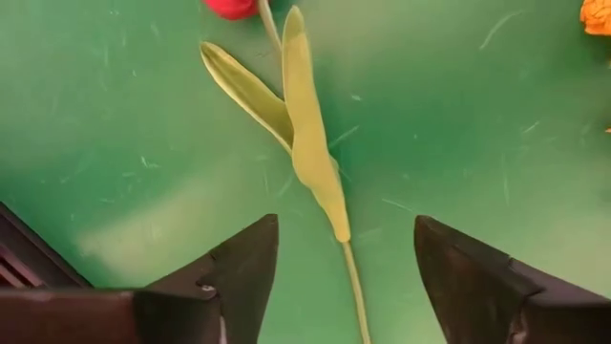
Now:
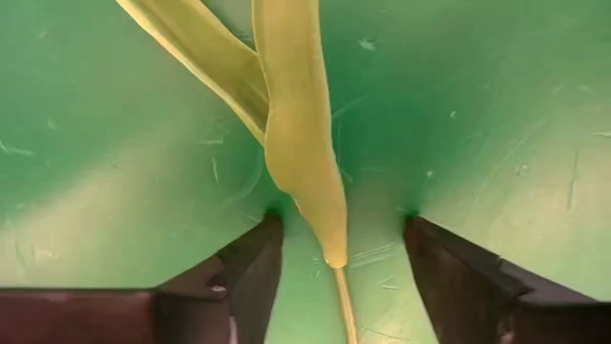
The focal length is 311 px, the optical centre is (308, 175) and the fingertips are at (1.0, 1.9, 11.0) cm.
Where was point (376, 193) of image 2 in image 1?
[371, 189]
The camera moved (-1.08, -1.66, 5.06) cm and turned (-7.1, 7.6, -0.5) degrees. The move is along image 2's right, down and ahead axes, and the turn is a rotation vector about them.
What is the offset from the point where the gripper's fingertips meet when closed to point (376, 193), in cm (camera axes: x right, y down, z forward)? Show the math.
In image 1: (371, 189)
Lens distortion: small
With the camera's turn undone = (371, 189) rotated by (7.1, -7.6, 0.5) degrees = (329, 151)
Parallax in x = 329 - 376 = -47 px
Pixels from centre = 329 - 308 = 21 px
Depth = (focal length * move right - pixels from centre * move ahead) / parallax = (311 * (-1.08) - 21 * 5.06) / (-47) = (-335.88 - 106.26) / (-47) = -442.14 / (-47) = 9.4 cm
Right of the camera = (x - centre x) * depth / focal length = (376 - 308) * 9.4 / 311 = 2.1 cm
Down from the camera = (y - centre y) * depth / focal length = (193 - 175) * 9.4 / 311 = 0.5 cm
Offset = (right, down, depth) - fingertips = (2.1, 0.5, 9.4) - (1.0, 1.9, 11.0) = (1.1, -1.4, -1.6) cm
Between the fingers? maybe
